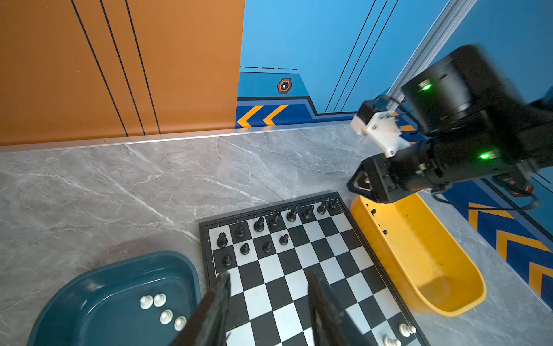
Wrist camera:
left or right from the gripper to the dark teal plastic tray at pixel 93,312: left
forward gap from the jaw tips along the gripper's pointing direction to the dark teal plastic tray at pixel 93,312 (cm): 9.3
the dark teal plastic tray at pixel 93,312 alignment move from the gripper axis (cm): left 23.6 and down 19.1
